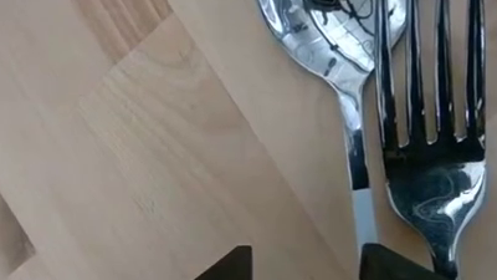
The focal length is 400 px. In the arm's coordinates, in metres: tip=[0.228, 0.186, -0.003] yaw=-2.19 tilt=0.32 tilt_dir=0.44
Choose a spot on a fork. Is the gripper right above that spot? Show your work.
Fork: at (435, 152)
Going straight down, the gripper lands at: (312, 252)
Gap right in the image: about 0.031 m
Gap up in the image: about 0.029 m
Image right, in the arm's axes = (cos(yaw), sin(yaw)) = (cos(-2.19), sin(-2.19)) = (-0.580, -0.814)
Image up, in the arm's axes = (-sin(yaw), cos(yaw)) = (0.814, -0.580)
Move = gap right * image right + gap up * image up = 0.031 * (-0.580, -0.814) + 0.029 * (0.814, -0.580) = (0.006, -0.042) m
Target = tip + move = (0.228, 0.186) + (0.006, -0.042) = (0.234, 0.144) m
Distance to move = sqrt(0.006^2 + (-0.042)^2) = 0.042 m
Lined up (within 0.02 m)? 0.042 >= 0.02, so no
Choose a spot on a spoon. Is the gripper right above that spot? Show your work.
Spoon: at (328, 28)
Going straight down, the gripper lands at: (312, 252)
Gap right in the image: about 0.003 m
Gap up in the image: about 0.060 m
Image right, in the arm's axes = (cos(yaw), sin(yaw)) = (cos(-2.19), sin(-2.19)) = (-0.580, -0.814)
Image up, in the arm's axes = (-sin(yaw), cos(yaw)) = (0.814, -0.580)
Move = gap right * image right + gap up * image up = 0.003 * (-0.580, -0.814) + 0.060 * (0.814, -0.580) = (0.047, -0.037) m
Target = tip + move = (0.228, 0.186) + (0.047, -0.037) = (0.275, 0.149) m
Distance to move = sqrt(0.047^2 + (-0.037)^2) = 0.060 m
Lined up (within 0.02 m)? 0.060 >= 0.02, so no
